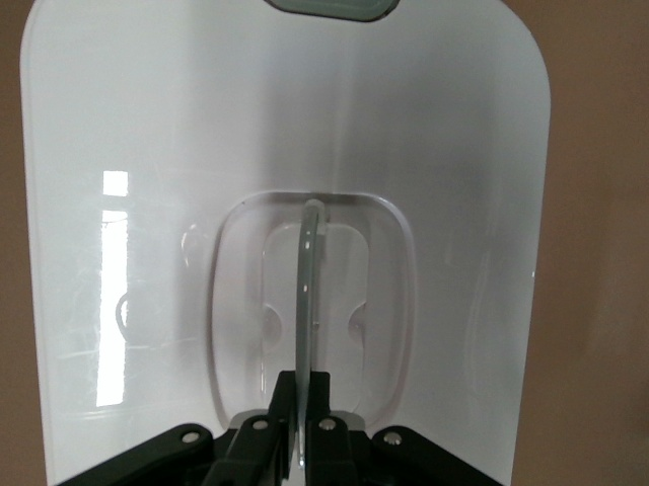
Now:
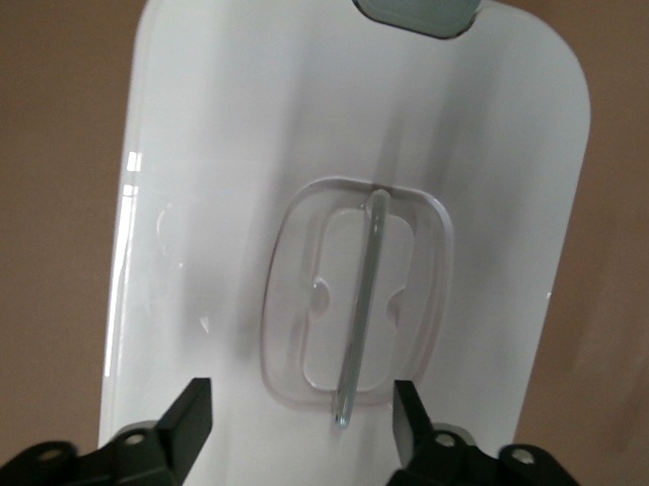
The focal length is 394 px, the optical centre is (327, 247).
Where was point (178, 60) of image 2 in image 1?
[69, 87]
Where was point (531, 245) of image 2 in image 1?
[504, 234]
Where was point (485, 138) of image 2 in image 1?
[433, 124]
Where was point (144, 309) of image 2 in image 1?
[75, 363]
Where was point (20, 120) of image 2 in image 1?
out of view
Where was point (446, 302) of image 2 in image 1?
[416, 309]
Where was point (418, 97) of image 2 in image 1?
[349, 90]
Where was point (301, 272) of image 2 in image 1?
[246, 300]
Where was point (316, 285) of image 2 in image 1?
[265, 311]
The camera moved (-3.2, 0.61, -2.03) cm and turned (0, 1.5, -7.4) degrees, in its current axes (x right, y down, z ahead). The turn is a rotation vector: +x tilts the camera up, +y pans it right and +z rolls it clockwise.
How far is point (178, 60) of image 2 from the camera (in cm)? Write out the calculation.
Match in image 1: (69, 87)
Lens distortion: small
Corrected for the turn = (69, 87) rotated by (0, -1.5, 7.4) degrees = (77, 51)
Shift in x = 77 − 178 = -101 px
Pixels from centre = 77 − 327 = -250 px
Depth = (focal length × move right − pixels from centre × move ahead) ÷ shift = (394 × (-3.2) − (-250) × (-2.03)) ÷ (-101) = (-1260.8 − 507.5) ÷ (-101) = -1768.3 ÷ (-101) = 17.5 cm
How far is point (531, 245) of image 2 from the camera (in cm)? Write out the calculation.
Match in image 1: (504, 234)
Lens distortion: small
Corrected for the turn = (504, 234) rotated by (0, -1.5, 7.4) degrees = (492, 256)
Shift in x = 492 − 531 = -39 px
Pixels from centre = 492 − 327 = 165 px
Depth = (focal length × move right − pixels from centre × move ahead) ÷ shift = (394 × (-3.2) − 165 × (-2.03)) ÷ (-39) = (-1260.8 − (-334.95)) ÷ (-39) = -925.85 ÷ (-39) = 23.7 cm
